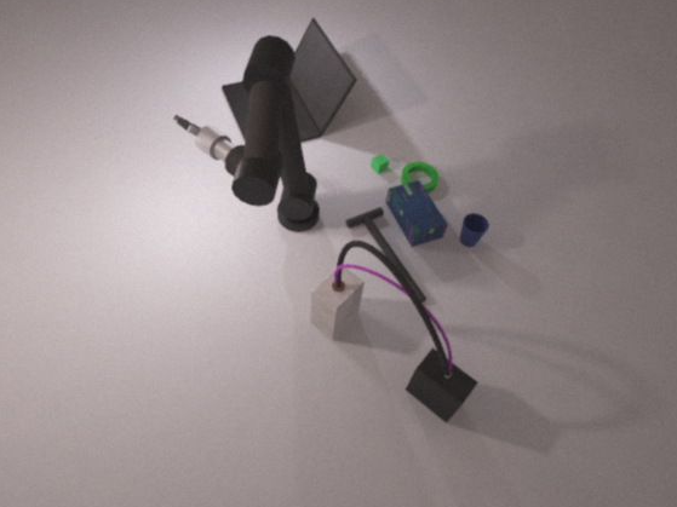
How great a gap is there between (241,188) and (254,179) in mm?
42

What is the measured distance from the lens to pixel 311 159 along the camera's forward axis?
1.526 metres

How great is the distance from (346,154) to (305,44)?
0.430 metres

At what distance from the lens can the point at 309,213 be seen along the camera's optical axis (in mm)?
1300

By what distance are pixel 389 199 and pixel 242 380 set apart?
0.645m

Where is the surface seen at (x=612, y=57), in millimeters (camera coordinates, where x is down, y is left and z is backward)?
(-774, -1077, -1943)

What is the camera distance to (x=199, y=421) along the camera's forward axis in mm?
1059

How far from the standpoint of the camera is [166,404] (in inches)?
42.28

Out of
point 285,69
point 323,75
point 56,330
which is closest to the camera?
point 285,69

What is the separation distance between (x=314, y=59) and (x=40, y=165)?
0.909 metres

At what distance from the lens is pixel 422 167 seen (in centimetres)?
150.9

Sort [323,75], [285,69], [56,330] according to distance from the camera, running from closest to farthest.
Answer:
[285,69] → [56,330] → [323,75]

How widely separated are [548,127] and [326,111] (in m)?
0.763

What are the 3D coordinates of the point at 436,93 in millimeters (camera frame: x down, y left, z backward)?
(-572, -349, -1748)

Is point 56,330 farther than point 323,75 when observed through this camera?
No

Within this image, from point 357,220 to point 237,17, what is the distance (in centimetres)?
113.5

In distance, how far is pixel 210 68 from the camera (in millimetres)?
1752

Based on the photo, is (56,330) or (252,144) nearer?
(252,144)

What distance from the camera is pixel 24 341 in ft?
3.714

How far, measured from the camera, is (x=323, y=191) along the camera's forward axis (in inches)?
57.18

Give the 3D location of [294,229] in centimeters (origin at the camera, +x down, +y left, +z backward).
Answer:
(-6.8, 12.1, -134.7)

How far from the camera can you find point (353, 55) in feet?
6.071
